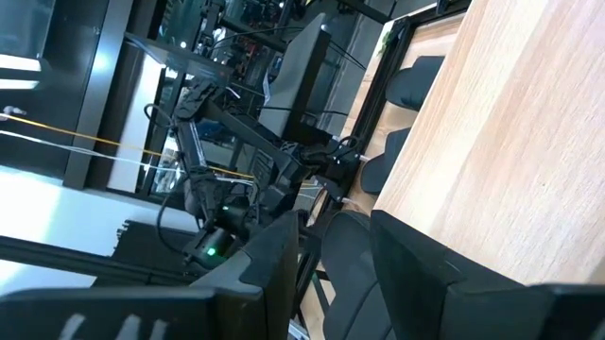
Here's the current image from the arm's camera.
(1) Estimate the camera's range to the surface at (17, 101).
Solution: Roughly 287 cm.
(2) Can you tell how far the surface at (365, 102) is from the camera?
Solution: Estimated at 75 cm.
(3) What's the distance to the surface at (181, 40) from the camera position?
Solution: Looks like 331 cm.
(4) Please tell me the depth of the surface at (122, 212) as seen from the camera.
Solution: Roughly 340 cm.
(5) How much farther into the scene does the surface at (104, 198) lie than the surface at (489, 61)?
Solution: Looks like 315 cm.
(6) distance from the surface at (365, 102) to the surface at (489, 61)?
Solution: About 52 cm, straight-line.
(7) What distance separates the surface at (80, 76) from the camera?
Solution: It's 299 cm away.
